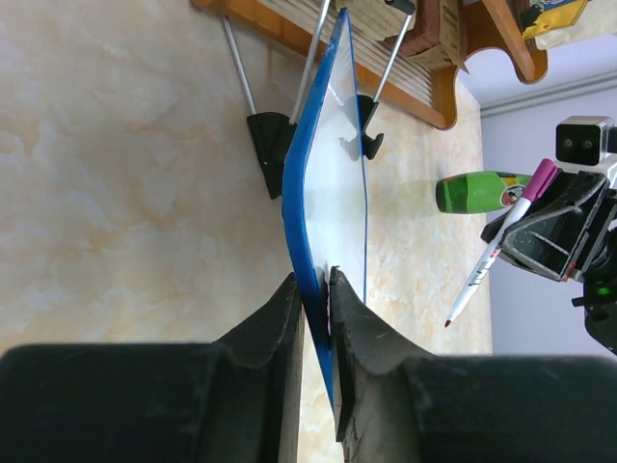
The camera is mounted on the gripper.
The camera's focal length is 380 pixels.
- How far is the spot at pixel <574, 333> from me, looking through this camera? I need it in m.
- around 0.842 m
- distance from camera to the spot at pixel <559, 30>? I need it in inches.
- around 17.8 in
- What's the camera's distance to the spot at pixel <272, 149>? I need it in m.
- around 0.309 m
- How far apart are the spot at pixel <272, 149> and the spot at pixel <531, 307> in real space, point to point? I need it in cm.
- around 84.4 cm
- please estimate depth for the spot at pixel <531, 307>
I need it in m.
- around 0.894 m
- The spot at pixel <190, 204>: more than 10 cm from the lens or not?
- yes
